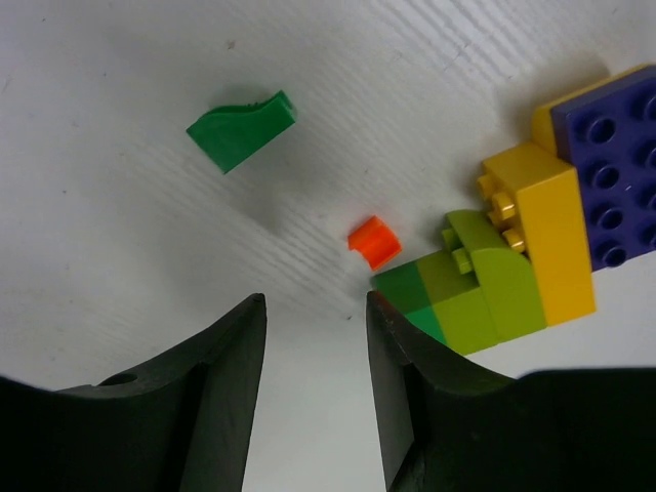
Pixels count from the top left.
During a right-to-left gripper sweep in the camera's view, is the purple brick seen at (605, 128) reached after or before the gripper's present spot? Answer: before
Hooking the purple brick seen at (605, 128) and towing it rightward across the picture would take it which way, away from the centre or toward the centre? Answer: away from the centre
